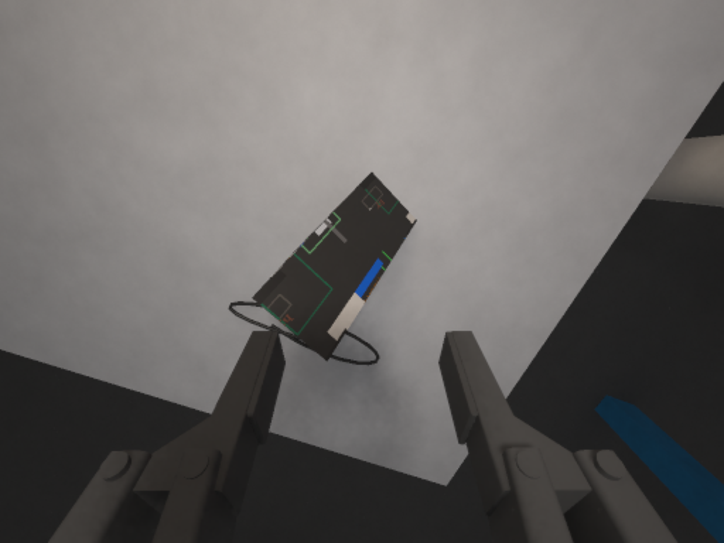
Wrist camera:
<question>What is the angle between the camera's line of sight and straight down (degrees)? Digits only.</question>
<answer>19</answer>
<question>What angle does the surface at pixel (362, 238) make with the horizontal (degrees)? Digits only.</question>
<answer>51</answer>
